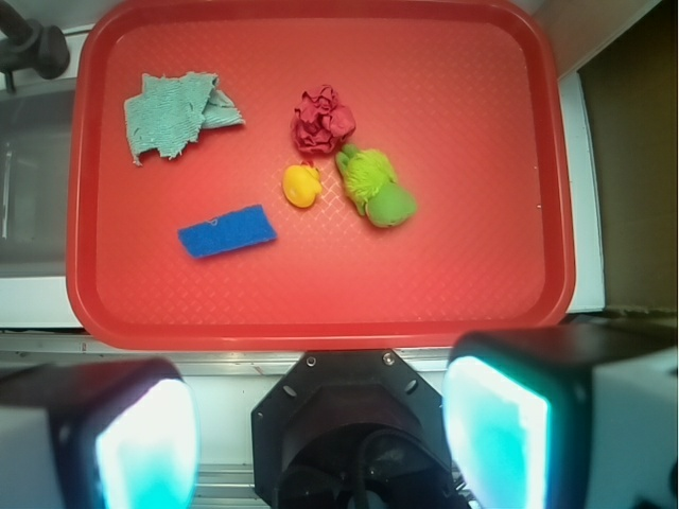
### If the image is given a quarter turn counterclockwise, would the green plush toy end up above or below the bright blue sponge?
above

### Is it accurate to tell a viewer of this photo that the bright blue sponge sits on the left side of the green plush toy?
yes

